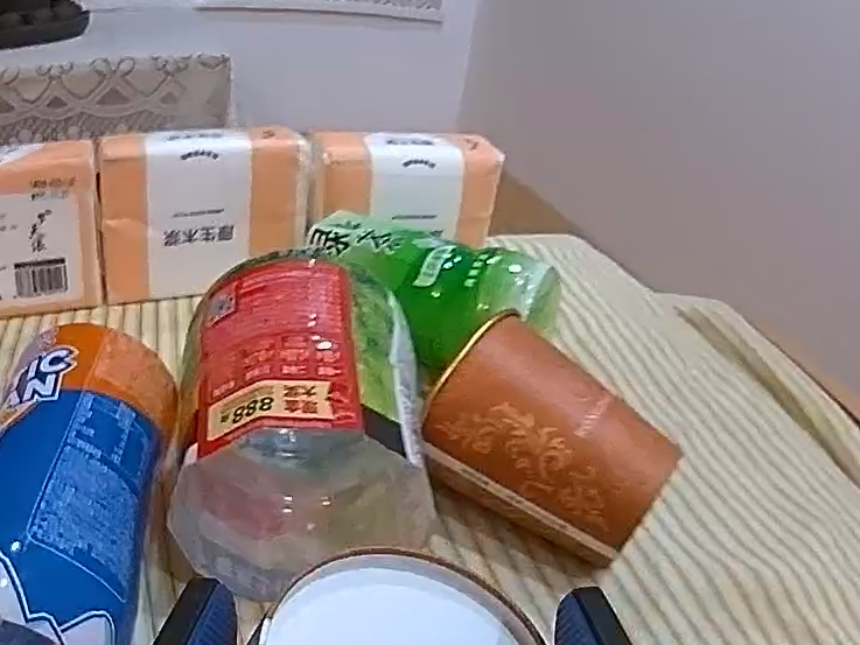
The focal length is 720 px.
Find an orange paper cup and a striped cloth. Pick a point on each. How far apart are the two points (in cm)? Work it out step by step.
Orange paper cup: at (524, 433), depth: about 24.6 cm
Striped cloth: at (784, 575), depth: about 26.8 cm
Offset across the image: about 13.7 cm
Depth offset = 26.8 - 24.6 = 2.2 cm
Distance = sqrt(offset across the image^2 + depth offset^2) = sqrt(13.7^2 + 2.2^2) = 13.9 cm
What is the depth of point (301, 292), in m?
0.233
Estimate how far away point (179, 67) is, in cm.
89.9
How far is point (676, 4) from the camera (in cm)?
105.4
